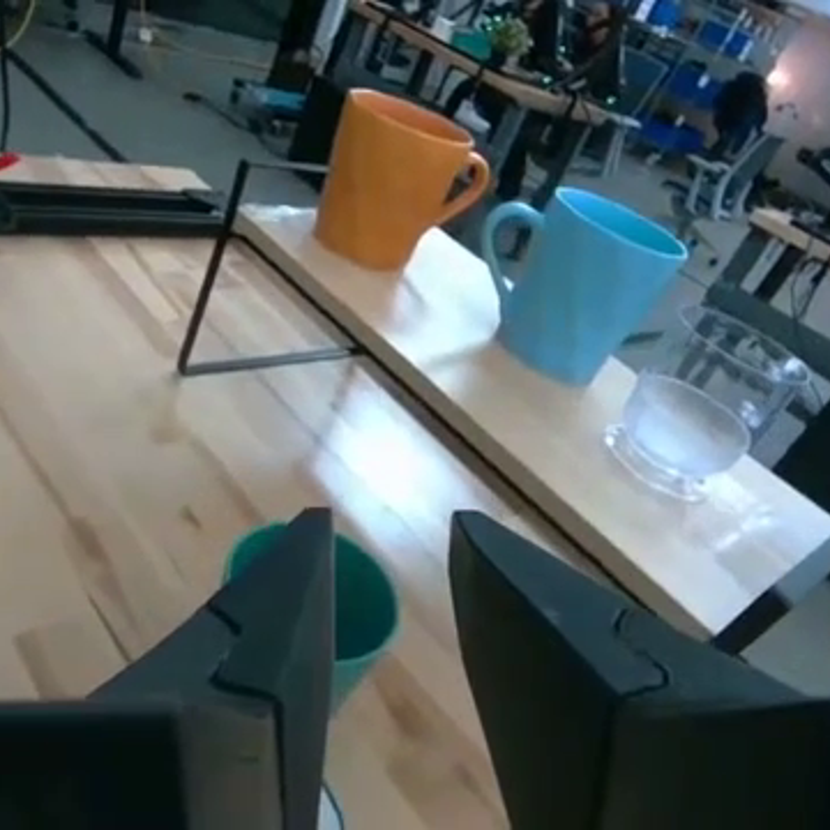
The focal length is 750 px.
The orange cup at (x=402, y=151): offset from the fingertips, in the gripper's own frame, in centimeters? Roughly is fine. Right: 3cm, up: 4cm and forward: 40cm
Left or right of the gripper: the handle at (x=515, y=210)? Right
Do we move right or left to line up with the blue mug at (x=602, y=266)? Right
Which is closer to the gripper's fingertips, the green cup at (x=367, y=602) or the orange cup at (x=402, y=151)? The green cup
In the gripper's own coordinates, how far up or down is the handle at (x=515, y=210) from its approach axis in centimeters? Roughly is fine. Up: 1cm
